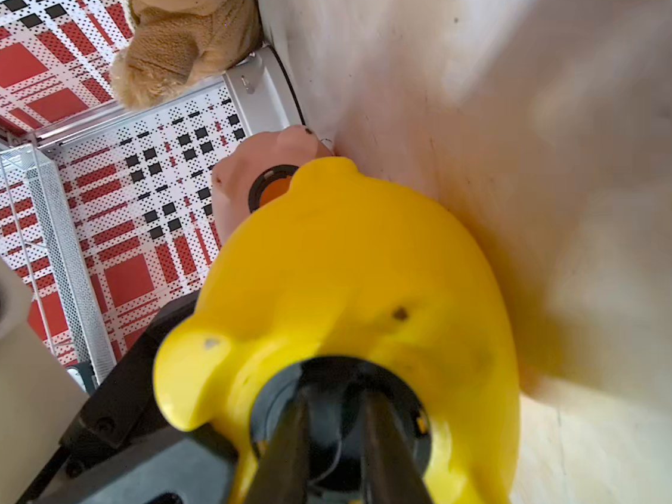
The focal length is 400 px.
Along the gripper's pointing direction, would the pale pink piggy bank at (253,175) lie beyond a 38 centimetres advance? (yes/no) no
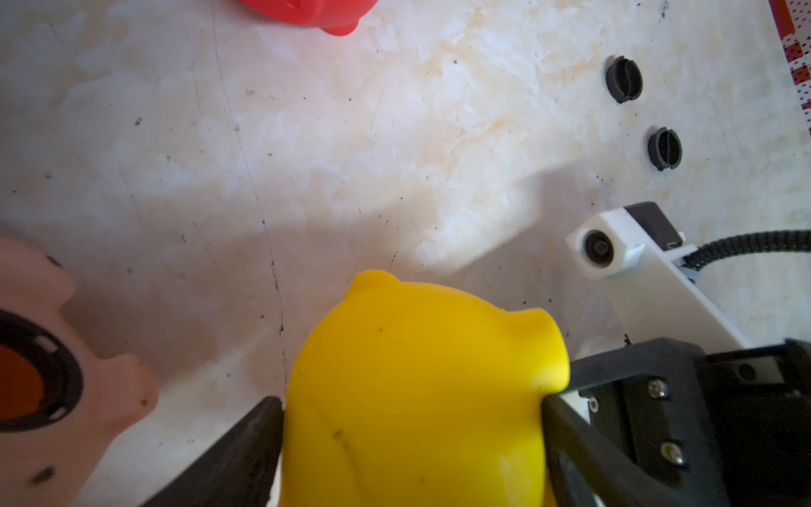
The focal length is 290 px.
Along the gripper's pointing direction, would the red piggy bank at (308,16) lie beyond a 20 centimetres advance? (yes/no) no
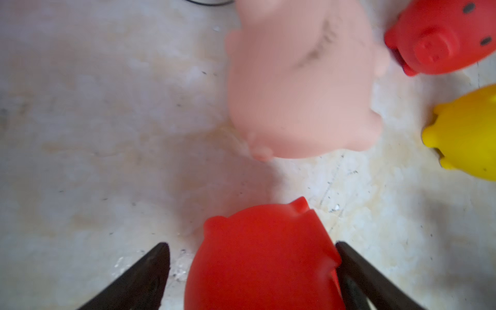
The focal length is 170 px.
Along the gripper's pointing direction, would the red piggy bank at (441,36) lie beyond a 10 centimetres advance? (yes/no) yes
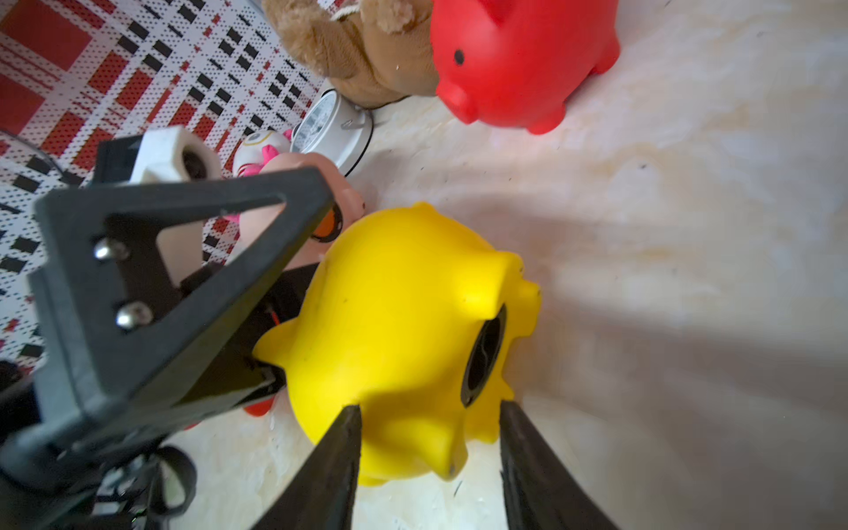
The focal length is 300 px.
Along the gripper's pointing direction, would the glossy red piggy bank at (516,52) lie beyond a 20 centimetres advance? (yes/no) no
